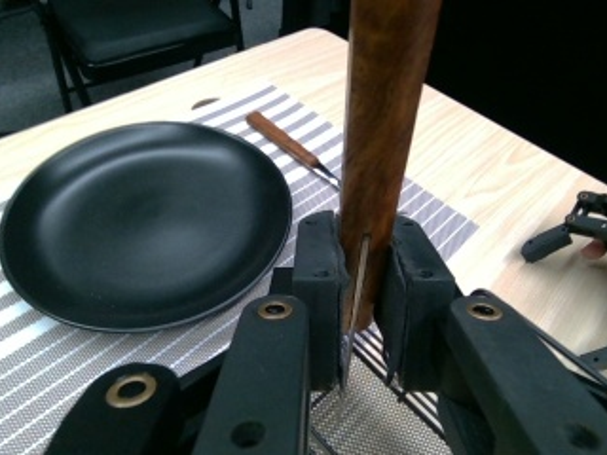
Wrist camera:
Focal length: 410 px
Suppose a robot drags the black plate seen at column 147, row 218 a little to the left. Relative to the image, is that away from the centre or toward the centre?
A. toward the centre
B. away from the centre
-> B. away from the centre
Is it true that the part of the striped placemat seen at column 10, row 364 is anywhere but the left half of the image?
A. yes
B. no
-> B. no
